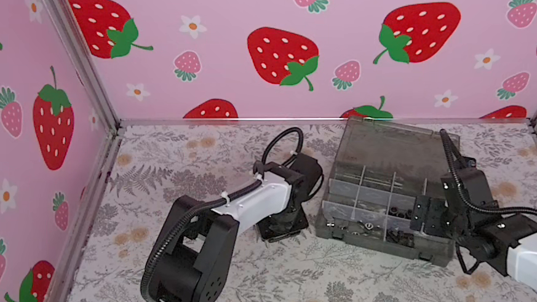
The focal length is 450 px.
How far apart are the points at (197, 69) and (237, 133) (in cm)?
19.6
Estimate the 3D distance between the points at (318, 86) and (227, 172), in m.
0.328
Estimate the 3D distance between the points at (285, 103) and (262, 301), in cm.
54.1
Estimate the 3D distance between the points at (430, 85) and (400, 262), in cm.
49.0
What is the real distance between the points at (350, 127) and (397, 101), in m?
0.146
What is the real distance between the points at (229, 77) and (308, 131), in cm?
25.1
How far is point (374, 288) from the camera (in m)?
0.935
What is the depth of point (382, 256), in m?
0.976
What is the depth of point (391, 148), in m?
1.192
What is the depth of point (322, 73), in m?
1.162
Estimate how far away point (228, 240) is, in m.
0.570
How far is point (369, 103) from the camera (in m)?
1.234
